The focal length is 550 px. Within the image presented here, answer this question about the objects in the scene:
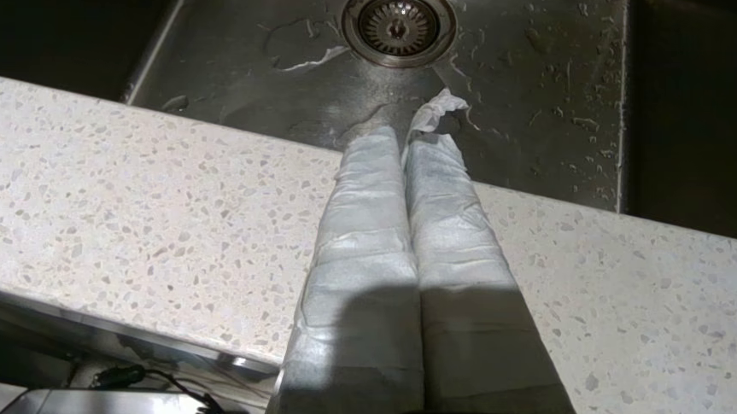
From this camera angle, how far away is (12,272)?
233 mm

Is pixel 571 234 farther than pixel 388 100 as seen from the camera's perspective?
No

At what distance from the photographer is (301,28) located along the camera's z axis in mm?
573

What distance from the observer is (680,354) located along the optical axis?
0.225m

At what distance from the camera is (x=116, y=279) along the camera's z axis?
0.770 feet

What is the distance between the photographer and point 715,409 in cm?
21.6

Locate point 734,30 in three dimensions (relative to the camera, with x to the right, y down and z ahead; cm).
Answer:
(25.9, -12.5, 39.2)

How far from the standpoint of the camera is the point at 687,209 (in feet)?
1.301

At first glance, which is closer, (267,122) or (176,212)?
(176,212)

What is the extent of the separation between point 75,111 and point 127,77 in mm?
278

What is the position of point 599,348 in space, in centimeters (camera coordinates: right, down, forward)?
(9.2, 5.6, 22.6)

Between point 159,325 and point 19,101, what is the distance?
5.74 inches

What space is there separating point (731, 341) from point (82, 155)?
0.974ft

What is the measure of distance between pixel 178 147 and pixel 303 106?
281 millimetres

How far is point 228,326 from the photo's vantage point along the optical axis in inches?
9.01

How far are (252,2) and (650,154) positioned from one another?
42.1 cm

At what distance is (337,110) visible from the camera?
534 mm

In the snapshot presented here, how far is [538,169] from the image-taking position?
1.660ft

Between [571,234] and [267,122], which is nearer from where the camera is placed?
[571,234]

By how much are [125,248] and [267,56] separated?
36.1 cm

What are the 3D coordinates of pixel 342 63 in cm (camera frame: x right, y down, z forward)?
(-2.7, -14.7, 55.7)
